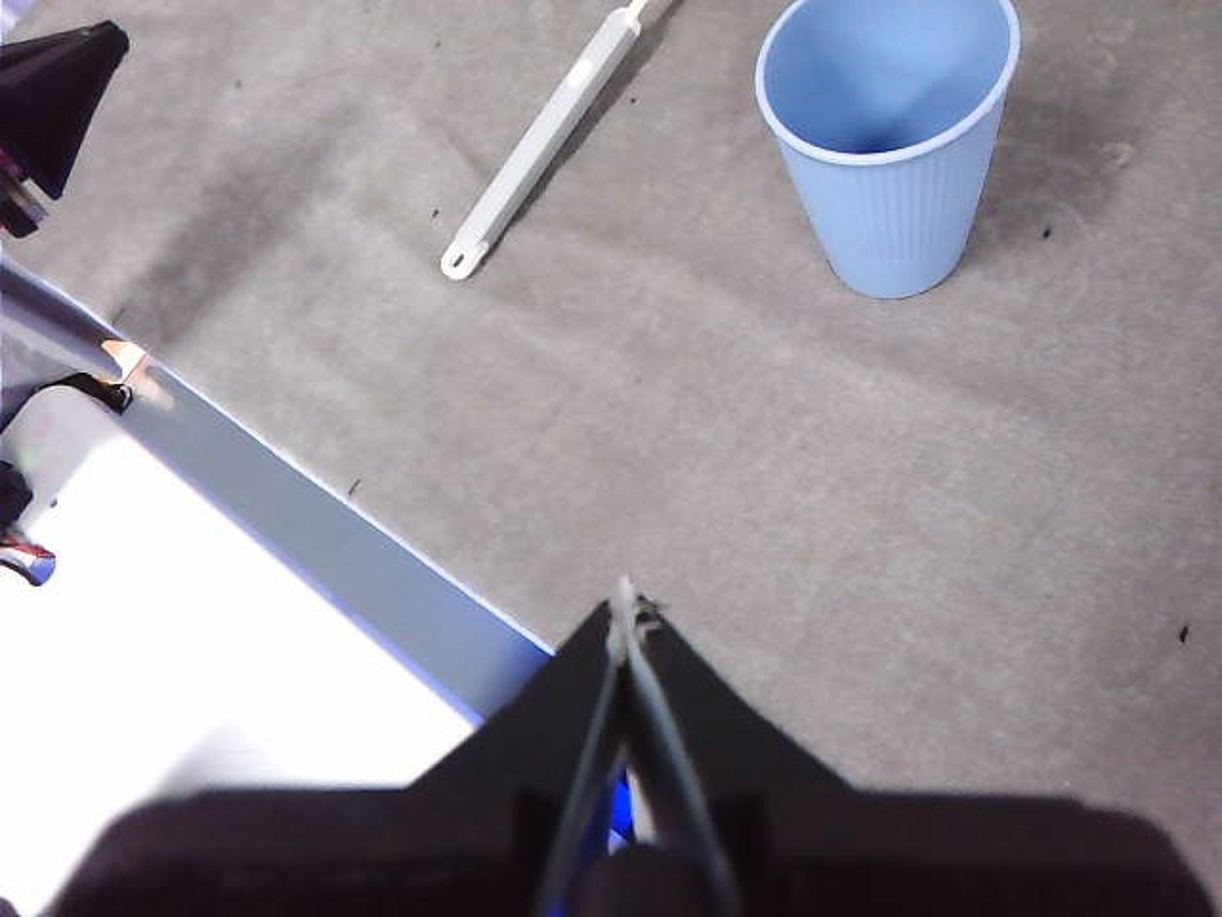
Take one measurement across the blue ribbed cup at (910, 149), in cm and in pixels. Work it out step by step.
Actual size: about 6.9 cm
Opposite edges: (781, 149), (991, 149)
Apparent size = 991 - 781 = 210 px
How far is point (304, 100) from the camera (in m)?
0.527
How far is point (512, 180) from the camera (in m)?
0.441
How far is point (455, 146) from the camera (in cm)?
47.5
